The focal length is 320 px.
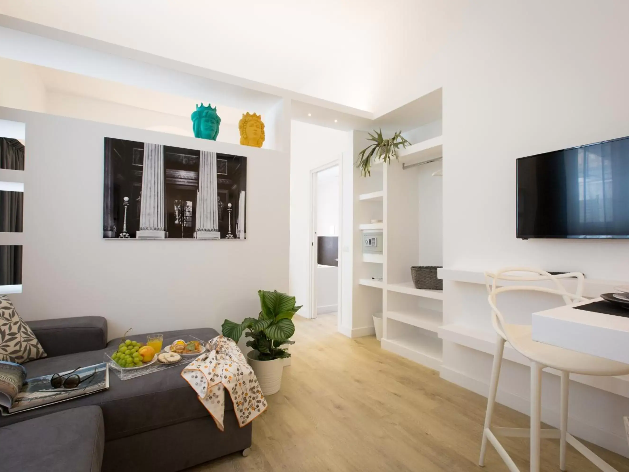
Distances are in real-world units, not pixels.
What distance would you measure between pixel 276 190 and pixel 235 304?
112 cm

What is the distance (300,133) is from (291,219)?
1.39 meters

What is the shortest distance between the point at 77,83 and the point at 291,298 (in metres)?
4.87

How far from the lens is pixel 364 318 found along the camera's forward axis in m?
3.93

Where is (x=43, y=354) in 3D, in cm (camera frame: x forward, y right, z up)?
(188, -158, -69)

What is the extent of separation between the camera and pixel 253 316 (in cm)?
296

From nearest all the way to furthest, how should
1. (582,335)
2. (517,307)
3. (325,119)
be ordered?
(582,335) < (517,307) < (325,119)

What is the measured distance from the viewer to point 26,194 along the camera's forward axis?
219cm

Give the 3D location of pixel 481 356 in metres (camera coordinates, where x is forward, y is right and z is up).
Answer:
(2.46, 1.28, -0.92)

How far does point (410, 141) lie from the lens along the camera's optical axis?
3.78 metres

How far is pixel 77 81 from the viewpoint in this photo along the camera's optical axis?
4687 millimetres

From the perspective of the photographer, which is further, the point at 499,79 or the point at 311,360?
the point at 311,360

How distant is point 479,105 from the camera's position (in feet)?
8.28

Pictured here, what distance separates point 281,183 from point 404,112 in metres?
1.49

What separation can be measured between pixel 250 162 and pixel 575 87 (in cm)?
242

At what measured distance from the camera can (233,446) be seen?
1.71 m

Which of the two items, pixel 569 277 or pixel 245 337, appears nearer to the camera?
pixel 569 277

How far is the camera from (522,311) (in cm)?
224

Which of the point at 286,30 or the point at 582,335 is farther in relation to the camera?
the point at 286,30

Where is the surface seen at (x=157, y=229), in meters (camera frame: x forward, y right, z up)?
(2.55, -1.24, 0.05)

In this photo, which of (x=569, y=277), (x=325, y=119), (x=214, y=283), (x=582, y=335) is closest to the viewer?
(x=582, y=335)

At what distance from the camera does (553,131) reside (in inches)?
81.7

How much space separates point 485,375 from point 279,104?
9.60ft
